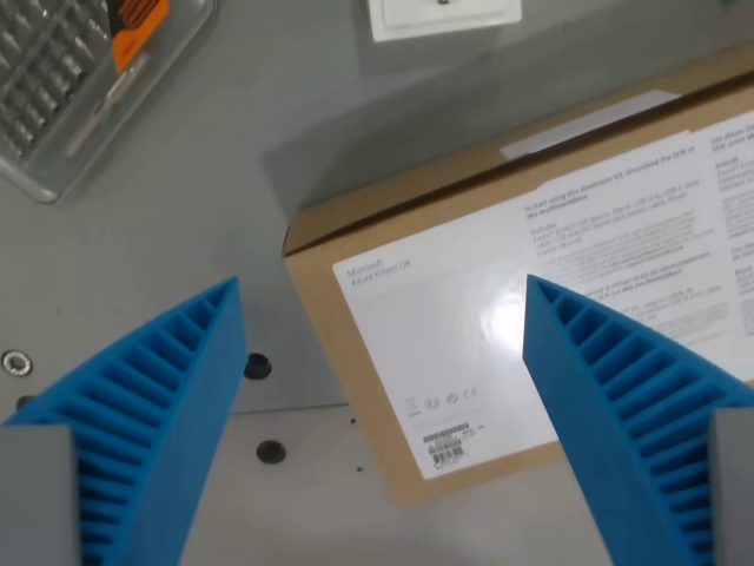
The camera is 35.5 cm above the table.
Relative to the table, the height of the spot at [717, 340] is 6.3 cm.
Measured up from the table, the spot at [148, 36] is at 2.3 cm.
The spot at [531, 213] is 6.1 cm above the table.
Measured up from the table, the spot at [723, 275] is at 6.2 cm.
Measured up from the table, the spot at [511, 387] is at 6.3 cm.
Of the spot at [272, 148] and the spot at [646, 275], the spot at [646, 275] is higher.
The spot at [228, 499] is 0.0 cm above the table.
